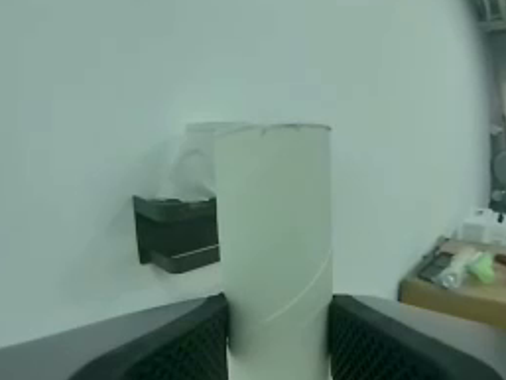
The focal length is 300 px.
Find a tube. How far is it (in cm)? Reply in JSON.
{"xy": [278, 268], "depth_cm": 8.8}
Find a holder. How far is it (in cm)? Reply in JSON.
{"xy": [178, 233], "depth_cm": 39.3}
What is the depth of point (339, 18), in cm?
73.7
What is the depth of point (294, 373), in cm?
9.1
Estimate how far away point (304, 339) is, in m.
0.09
